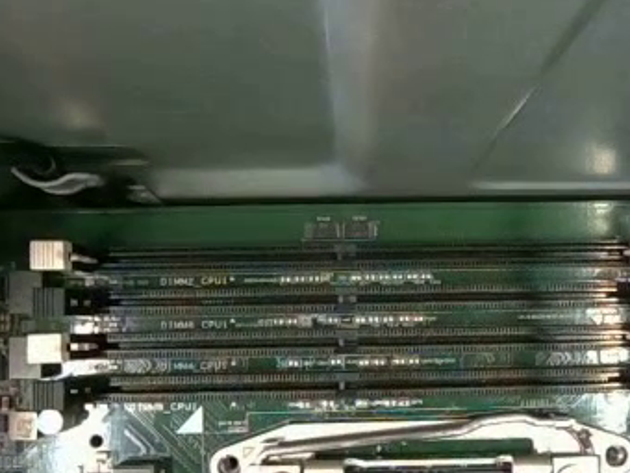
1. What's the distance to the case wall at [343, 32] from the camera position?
~0.088 metres
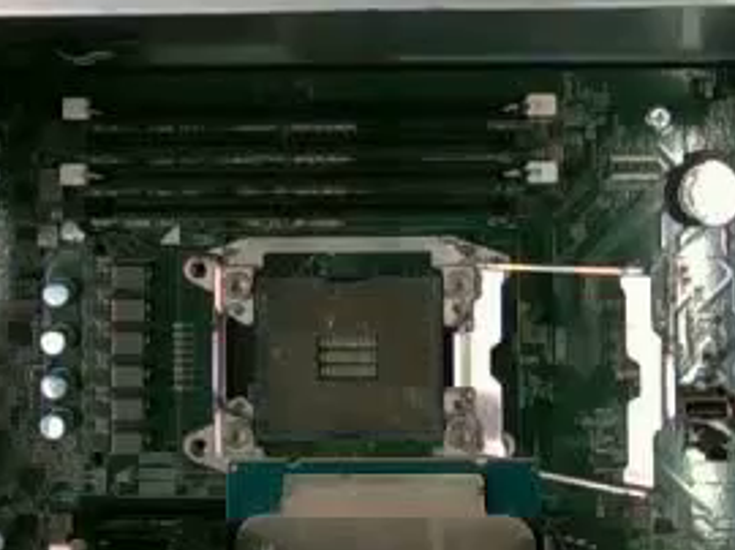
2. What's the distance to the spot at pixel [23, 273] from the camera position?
~0.343 metres
